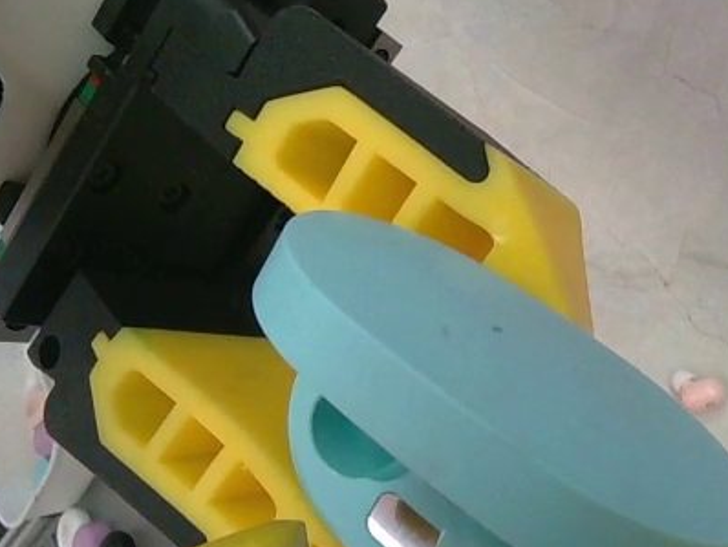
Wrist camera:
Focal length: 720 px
Estimate the distance between the camera and the point at (408, 220). Use meters.
0.104 metres
Is the distance from the camera to the point at (675, 68) greater than the distance to the point at (297, 472)? (Y/N)
Y
nearer the camera? the point at (145, 540) or the point at (85, 145)
the point at (85, 145)
How far into the scene is the point at (117, 35), counting from the camera, in meters?
0.127 metres
Please give distance of the point at (675, 68) from the point at (297, 472). Use meters.
0.357 metres
How far does the camera sit from the point at (161, 10), in meters?
0.117 metres
